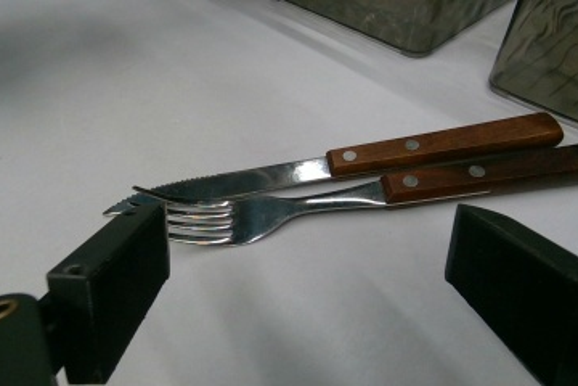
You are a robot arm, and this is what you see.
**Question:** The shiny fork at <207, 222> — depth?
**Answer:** Around 153 millimetres.

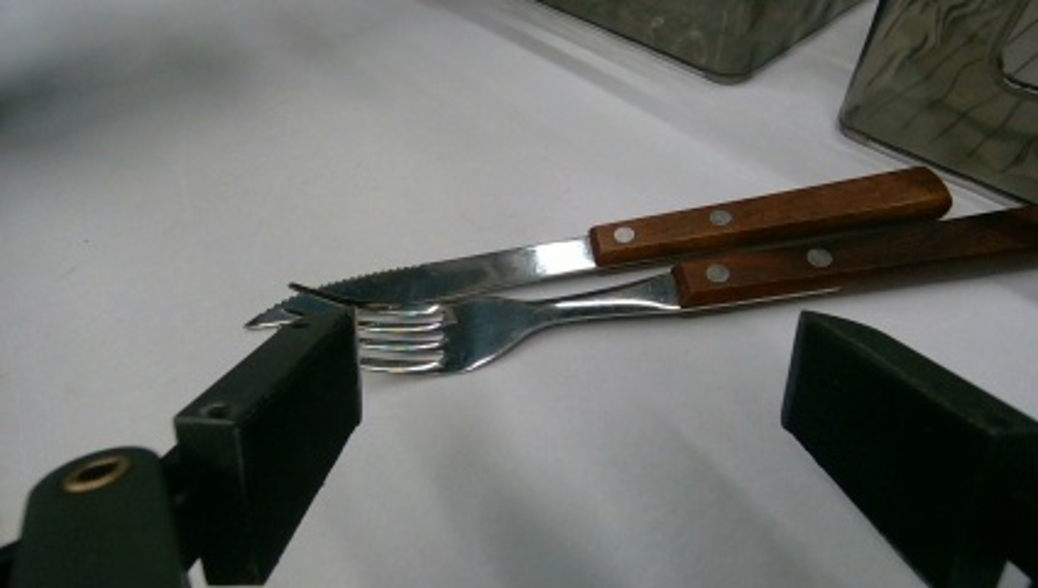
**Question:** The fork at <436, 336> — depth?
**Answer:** Around 149 millimetres.

